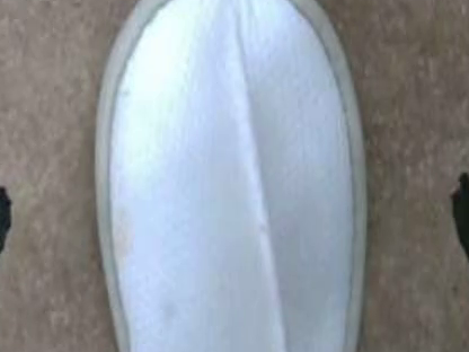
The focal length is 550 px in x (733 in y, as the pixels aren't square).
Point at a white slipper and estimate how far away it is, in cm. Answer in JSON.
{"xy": [232, 176], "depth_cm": 20.6}
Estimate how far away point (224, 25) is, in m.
0.21
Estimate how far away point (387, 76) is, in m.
0.24
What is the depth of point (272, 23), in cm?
21.0
